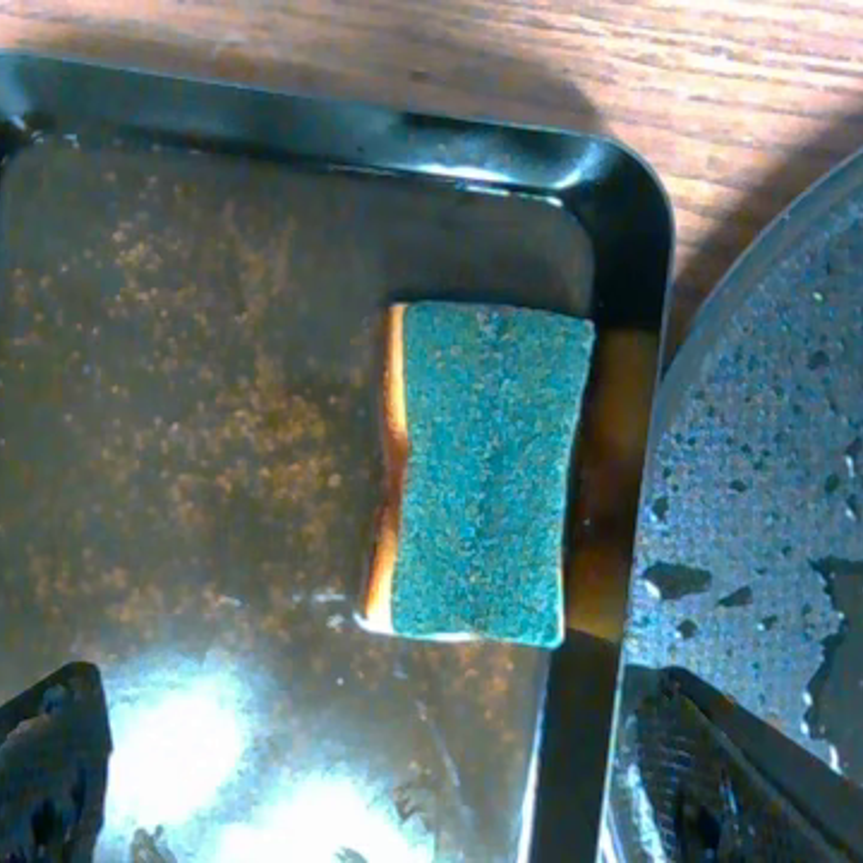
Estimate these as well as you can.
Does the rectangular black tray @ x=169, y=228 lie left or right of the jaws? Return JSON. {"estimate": "left"}
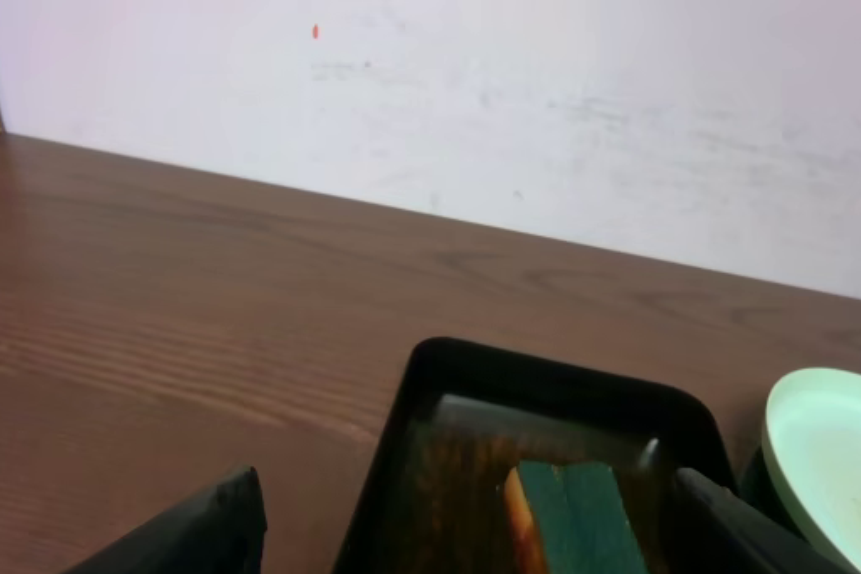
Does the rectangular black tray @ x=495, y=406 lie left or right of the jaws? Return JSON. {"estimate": "right"}
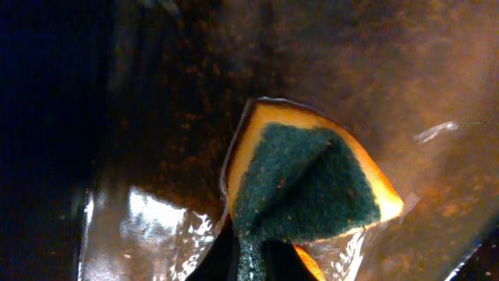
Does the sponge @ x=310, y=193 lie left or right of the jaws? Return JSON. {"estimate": "right"}
